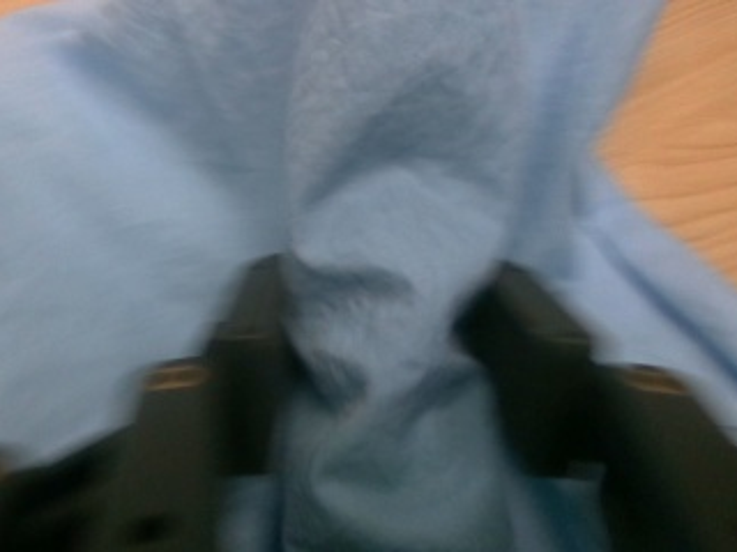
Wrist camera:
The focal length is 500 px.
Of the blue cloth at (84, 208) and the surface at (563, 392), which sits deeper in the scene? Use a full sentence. For the blue cloth at (84, 208) versus the surface at (563, 392), the deeper object is the blue cloth at (84, 208).
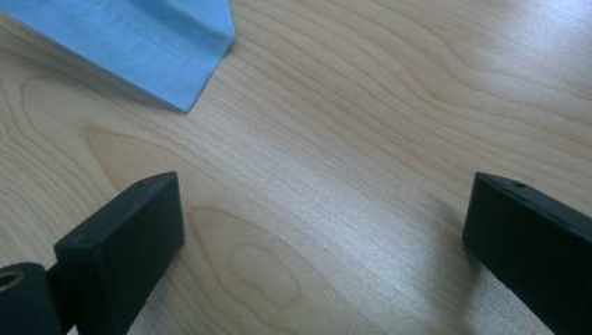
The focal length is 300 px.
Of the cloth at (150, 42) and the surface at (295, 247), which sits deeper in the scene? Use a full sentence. For the cloth at (150, 42) versus the surface at (295, 247), the deeper object is the cloth at (150, 42).
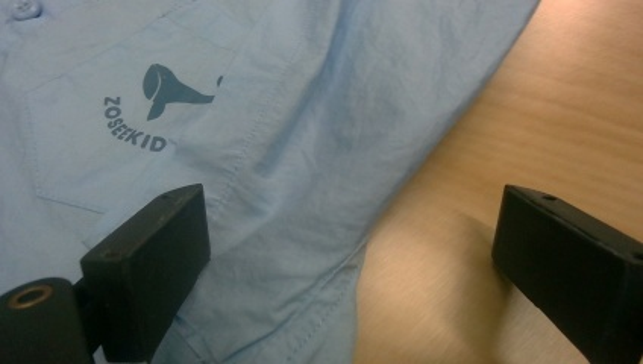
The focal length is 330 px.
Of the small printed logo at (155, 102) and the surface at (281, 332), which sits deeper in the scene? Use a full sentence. For the small printed logo at (155, 102) versus the surface at (281, 332), the deeper object is the small printed logo at (155, 102).
